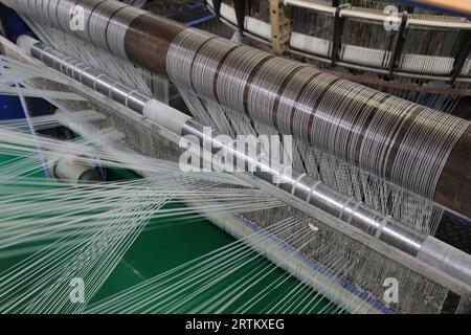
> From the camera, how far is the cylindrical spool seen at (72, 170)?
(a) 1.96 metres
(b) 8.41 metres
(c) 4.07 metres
(a) 1.96 metres
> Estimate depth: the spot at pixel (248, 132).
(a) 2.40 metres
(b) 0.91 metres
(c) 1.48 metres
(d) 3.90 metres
(c) 1.48 metres
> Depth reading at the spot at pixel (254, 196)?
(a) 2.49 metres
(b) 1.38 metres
(b) 1.38 metres
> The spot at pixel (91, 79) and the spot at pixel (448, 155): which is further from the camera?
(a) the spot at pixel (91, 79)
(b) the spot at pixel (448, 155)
(a) the spot at pixel (91, 79)
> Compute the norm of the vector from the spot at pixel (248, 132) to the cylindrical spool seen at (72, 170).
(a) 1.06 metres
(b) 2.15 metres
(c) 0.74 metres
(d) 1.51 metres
(c) 0.74 metres
